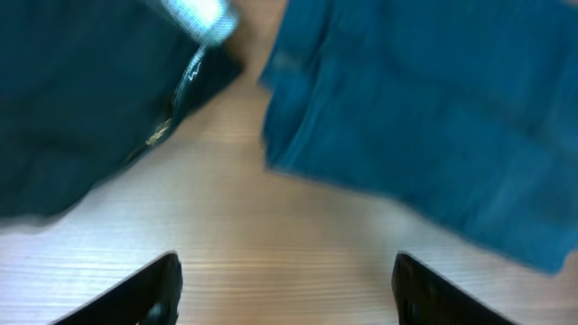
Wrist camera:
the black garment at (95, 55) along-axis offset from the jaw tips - 140 mm
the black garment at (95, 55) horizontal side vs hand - Left
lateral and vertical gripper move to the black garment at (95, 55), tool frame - Left by 132 mm; up by 51 mm
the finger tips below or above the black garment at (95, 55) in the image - Below
